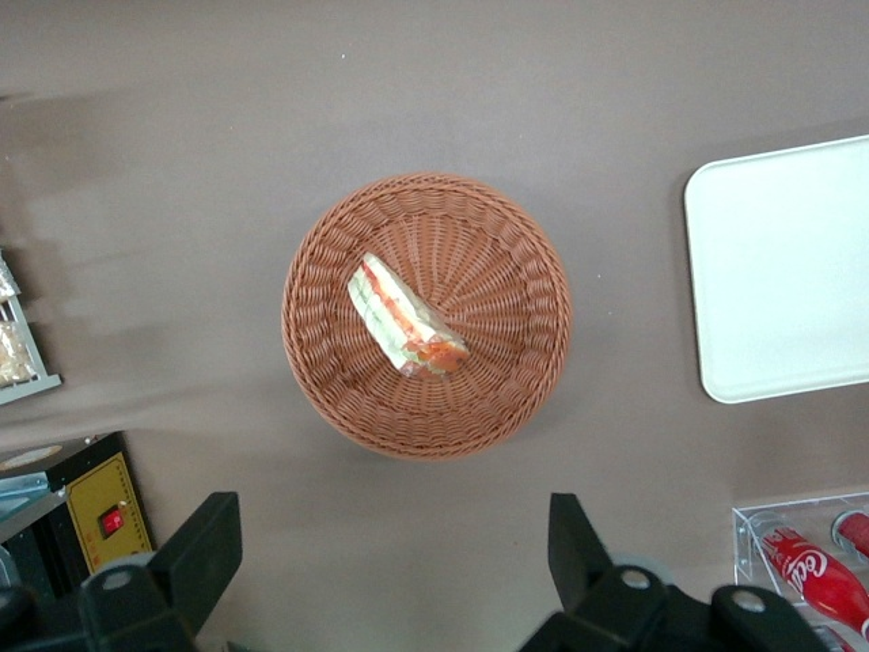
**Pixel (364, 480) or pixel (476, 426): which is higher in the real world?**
Pixel (476, 426)

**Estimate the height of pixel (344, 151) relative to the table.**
0.0 centimeters

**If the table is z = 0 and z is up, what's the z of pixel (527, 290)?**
1.9 centimeters

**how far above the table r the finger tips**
43.2 centimeters

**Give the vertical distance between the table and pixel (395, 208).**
2.8 centimeters

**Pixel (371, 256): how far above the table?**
2.6 centimeters

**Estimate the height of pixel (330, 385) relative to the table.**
3.5 centimeters

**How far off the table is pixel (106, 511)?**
6.5 centimeters

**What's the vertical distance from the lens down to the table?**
58.5 centimeters

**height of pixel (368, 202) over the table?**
4.8 centimeters

